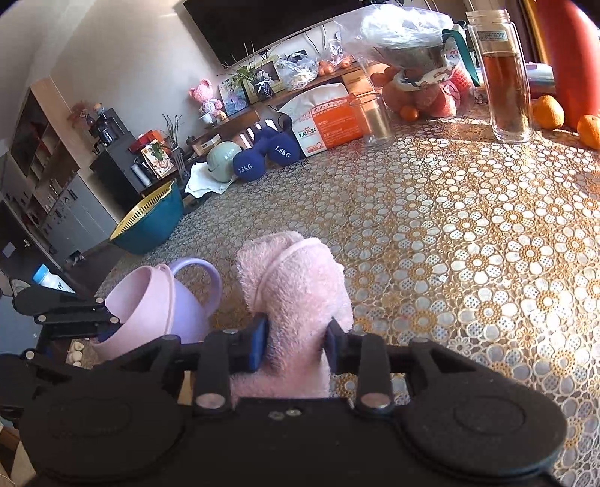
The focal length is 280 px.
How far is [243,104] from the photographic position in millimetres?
1824

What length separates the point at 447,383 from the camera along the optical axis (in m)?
0.057

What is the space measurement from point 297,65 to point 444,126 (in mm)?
1295

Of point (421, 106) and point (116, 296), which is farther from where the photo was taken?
point (421, 106)

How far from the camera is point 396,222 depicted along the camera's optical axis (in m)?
0.257

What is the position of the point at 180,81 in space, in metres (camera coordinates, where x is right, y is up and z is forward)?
(-0.915, 1.395, 1.786)

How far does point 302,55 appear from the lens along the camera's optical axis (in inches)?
54.82

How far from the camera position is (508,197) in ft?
0.672

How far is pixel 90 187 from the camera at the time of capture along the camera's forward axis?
240.8 centimetres

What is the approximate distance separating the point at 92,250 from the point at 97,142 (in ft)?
5.785

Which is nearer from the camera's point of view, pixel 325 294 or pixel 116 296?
pixel 325 294

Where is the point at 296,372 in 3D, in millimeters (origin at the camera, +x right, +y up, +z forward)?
(1, -49, 111)

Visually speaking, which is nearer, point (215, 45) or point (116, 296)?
point (116, 296)

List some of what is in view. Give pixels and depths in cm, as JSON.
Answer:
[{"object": "cup", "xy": [146, 300], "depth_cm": 17.1}, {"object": "teal bowl", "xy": [150, 221], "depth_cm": 47.2}, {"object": "lilac handle", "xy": [199, 277], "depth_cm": 35.6}, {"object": "towel", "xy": [296, 277], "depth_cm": 13.5}]

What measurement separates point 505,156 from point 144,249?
628 millimetres

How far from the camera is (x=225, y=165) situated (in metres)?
0.538

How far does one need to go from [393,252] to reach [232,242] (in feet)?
0.742

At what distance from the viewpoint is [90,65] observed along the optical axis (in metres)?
1.656
